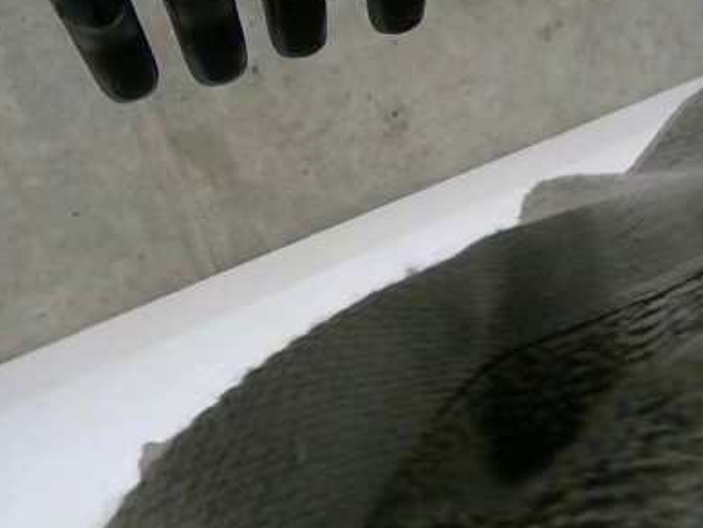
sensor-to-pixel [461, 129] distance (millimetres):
708
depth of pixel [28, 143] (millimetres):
567
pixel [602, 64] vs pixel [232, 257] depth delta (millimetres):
133
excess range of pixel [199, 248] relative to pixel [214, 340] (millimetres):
197
